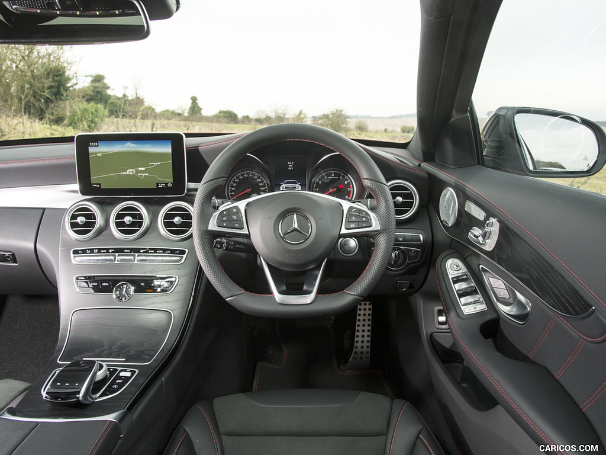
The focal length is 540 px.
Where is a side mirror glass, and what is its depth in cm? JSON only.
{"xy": [555, 143], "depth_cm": 106.5}
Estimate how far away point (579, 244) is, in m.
0.843
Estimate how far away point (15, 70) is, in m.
1.326
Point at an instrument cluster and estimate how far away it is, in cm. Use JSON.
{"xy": [295, 176], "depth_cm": 122.8}
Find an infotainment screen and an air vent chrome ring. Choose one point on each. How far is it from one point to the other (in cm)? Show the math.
Infotainment screen: at (131, 163), depth ≈ 122.5 cm
Air vent chrome ring: at (404, 199), depth ≈ 128.0 cm
Offset across the image ≈ 64.1 cm
Depth offset = 128.0 − 122.5 = 5.5 cm
Straight-line distance = √(offset across the image² + depth offset²) = √(64.1² + 5.5²) = 64.3 cm
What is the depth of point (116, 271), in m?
1.205
